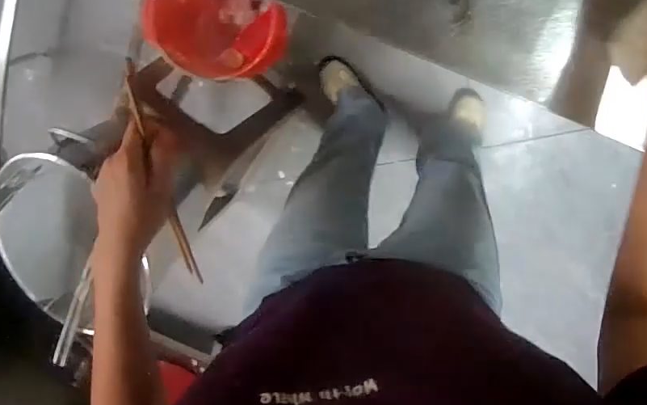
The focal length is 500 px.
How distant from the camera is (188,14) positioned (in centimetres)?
100.7

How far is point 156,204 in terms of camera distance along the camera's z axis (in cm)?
42.7

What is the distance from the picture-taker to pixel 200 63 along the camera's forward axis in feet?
3.324

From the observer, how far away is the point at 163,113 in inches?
35.55

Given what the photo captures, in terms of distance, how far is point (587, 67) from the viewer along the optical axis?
1.505ft

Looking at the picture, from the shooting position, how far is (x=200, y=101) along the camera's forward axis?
1317 mm

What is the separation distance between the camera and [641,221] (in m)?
0.373
